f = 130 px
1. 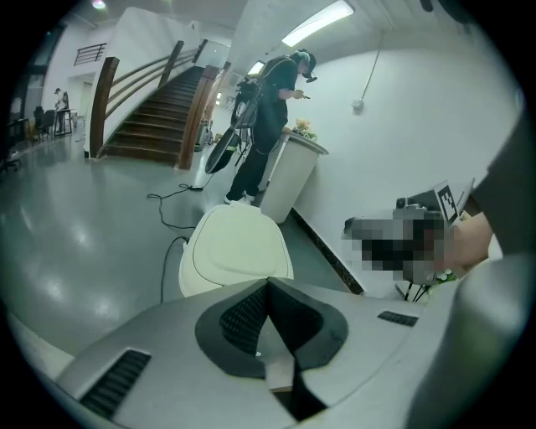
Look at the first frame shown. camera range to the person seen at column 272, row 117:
77.3 cm.
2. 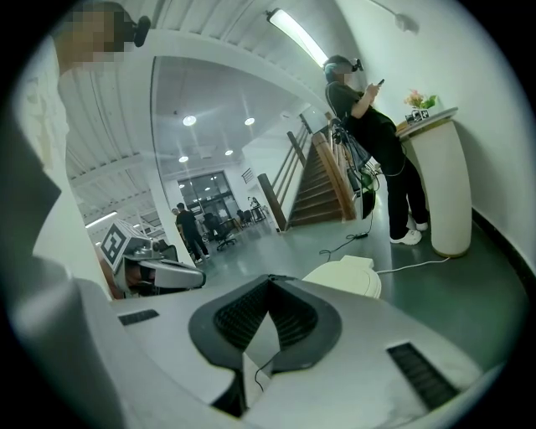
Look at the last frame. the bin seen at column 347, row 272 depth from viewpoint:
31.4 cm.
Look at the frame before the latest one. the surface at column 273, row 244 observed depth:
29.4 cm.
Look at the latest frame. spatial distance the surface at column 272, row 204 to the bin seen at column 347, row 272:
235.7 cm.
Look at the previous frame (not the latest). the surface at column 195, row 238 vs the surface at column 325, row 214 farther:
The surface at column 325, row 214.
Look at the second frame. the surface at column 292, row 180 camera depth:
322.7 cm.
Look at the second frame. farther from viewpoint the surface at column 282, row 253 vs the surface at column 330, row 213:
The surface at column 330, row 213.
